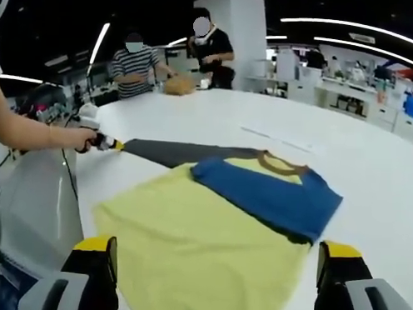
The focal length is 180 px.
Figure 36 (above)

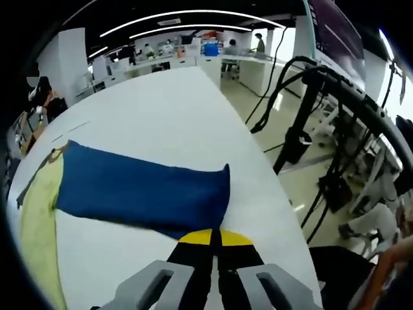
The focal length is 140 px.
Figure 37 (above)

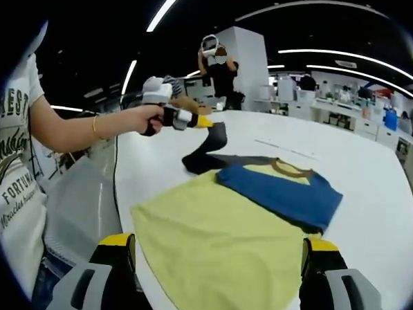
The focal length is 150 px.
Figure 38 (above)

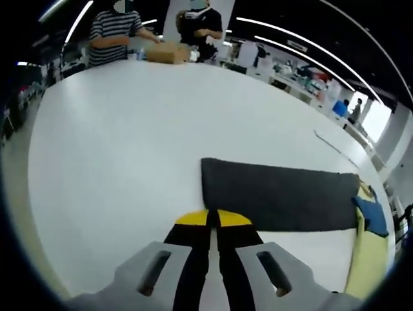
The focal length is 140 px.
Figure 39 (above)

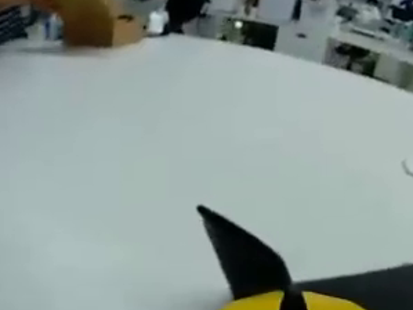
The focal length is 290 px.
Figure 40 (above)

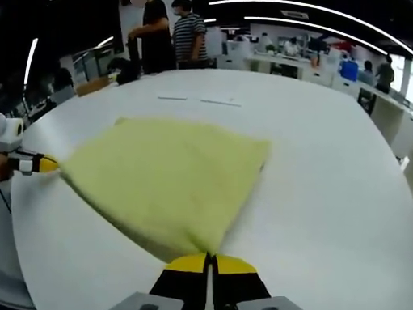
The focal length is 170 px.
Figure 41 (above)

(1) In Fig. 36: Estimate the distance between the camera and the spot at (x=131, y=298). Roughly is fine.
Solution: 6 in.
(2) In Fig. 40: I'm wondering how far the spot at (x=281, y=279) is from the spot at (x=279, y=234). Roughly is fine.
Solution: 6 in.
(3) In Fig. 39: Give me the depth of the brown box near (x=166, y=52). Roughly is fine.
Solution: 27 in.
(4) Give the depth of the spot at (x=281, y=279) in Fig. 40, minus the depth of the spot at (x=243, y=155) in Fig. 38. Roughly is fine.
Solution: -15 in.
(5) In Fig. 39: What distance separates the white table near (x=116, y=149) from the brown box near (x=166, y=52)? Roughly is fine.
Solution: 33 in.
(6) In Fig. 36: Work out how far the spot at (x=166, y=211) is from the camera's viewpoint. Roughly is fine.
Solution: 12 in.
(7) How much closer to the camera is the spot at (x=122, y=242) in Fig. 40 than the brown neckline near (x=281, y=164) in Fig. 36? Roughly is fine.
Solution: 6 in.
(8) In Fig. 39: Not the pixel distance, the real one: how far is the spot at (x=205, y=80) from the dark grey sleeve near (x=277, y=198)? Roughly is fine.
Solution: 20 in.
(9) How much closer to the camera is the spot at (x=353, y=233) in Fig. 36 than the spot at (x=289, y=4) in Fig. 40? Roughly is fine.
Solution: 74 in.
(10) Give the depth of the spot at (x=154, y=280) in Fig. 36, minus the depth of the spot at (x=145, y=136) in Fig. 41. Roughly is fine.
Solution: -4 in.
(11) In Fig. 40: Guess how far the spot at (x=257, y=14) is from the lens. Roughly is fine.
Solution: 87 in.
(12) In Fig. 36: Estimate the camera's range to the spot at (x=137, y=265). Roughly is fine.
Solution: 8 in.
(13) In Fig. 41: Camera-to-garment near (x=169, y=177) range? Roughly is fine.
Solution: 8 in.
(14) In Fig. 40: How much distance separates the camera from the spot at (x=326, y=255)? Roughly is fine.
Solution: 9 in.
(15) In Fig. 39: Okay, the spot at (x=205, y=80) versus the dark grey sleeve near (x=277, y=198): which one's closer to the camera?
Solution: The dark grey sleeve near (x=277, y=198).
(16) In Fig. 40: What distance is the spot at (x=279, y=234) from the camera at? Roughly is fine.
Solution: 10 in.
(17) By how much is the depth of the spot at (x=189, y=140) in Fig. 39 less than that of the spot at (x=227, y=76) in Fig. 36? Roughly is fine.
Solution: 58 in.
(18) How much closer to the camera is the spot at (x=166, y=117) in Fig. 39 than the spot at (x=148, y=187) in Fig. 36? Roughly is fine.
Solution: 5 in.
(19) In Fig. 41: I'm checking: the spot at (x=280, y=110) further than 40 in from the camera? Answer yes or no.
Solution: No.
